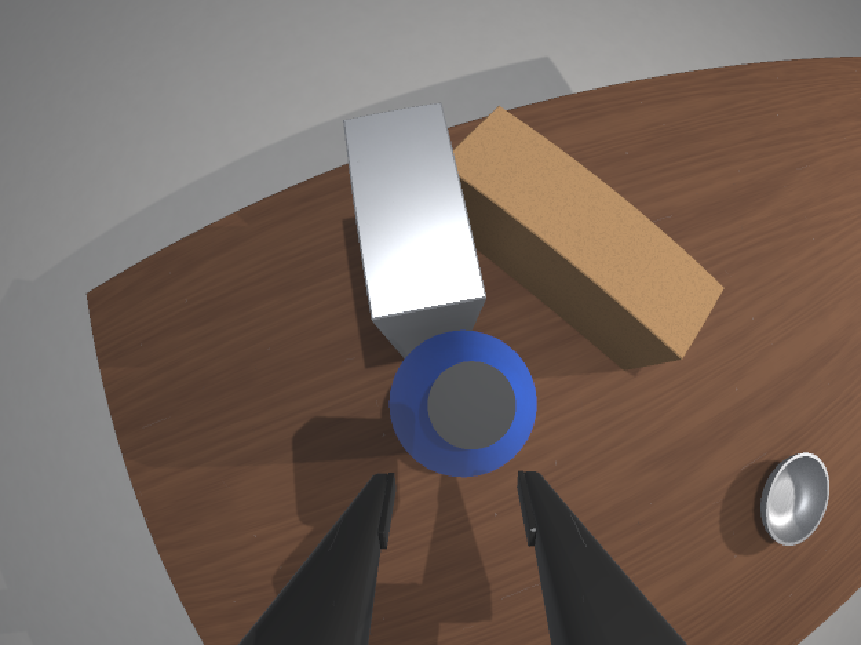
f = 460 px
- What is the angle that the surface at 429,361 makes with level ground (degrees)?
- 60°
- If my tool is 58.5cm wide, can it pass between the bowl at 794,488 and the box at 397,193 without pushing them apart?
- No
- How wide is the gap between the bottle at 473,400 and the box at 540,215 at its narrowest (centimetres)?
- 6.8cm
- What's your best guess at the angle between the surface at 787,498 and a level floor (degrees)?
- 0°
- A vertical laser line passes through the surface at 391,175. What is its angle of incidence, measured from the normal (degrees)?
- 0°
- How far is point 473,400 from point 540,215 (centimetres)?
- 14.9cm
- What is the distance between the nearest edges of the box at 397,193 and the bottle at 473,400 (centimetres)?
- 0.4cm
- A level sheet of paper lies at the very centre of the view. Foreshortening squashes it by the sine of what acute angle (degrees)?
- 80°
